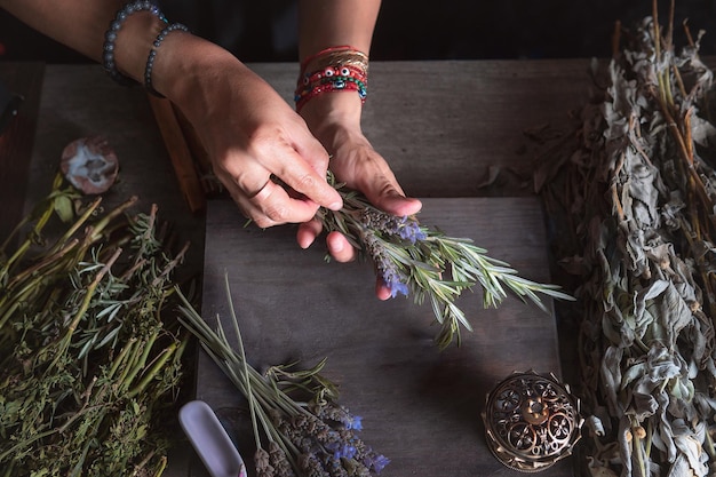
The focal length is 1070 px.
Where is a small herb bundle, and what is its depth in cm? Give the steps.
Pixel: (428, 263)
Edge pixels: (320, 211), (545, 309)
Span in pixels = sqrt((545 - 320)**2 + (309 - 211)**2) = 245 px
True span ~ 19.0 cm
Depth = focal length * true span / span in pixels = 1070 * 19.0 / 245 = 83.0 cm
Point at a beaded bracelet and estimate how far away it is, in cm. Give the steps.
Pixel: (154, 55)
Edge pixels: (145, 87), (173, 23)
Span in pixels = sqrt((173 - 145)**2 + (87 - 23)**2) = 70 px
True span ~ 5.4 cm
Depth = focal length * true span / span in pixels = 1070 * 5.4 / 70 = 82.5 cm
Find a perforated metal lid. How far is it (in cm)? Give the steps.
Pixel: (531, 421)
Edge pixels: (524, 471), (539, 374)
Span in pixels = sqrt((539 - 524)**2 + (471 - 374)**2) = 98 px
True span ~ 7.4 cm
Depth = focal length * true span / span in pixels = 1070 * 7.4 / 98 = 80.8 cm
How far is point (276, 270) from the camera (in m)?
0.889
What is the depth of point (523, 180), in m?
0.989
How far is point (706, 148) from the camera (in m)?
0.918
